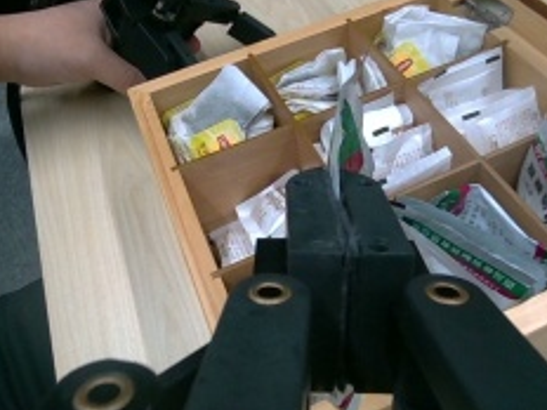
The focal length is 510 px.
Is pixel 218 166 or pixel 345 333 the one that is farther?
pixel 218 166

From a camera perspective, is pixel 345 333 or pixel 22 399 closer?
pixel 345 333

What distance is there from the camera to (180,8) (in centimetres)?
36.7

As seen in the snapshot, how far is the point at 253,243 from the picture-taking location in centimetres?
28.7

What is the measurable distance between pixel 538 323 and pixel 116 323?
0.222 m

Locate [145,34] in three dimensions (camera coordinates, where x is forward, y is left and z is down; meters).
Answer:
(0.341, 0.086, -0.115)

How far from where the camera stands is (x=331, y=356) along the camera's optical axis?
0.273 ft

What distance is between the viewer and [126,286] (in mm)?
318

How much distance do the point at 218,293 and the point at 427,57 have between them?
200mm

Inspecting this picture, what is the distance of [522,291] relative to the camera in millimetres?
213

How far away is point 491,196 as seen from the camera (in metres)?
0.235

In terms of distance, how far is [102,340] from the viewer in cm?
29.9

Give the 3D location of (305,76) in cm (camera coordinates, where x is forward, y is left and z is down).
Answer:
(33.0, -2.1, -8.4)

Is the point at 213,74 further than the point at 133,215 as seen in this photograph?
No

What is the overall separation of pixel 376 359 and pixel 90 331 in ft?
0.846

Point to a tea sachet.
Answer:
(347,135)

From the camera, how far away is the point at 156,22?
1.136 ft

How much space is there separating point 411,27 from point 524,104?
85 millimetres
